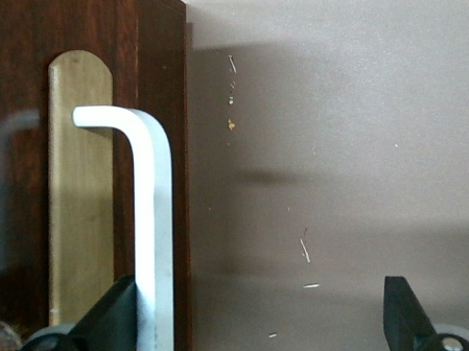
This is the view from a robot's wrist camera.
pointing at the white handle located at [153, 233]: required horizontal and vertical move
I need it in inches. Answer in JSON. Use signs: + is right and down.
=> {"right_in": -1.5, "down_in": -1.2}
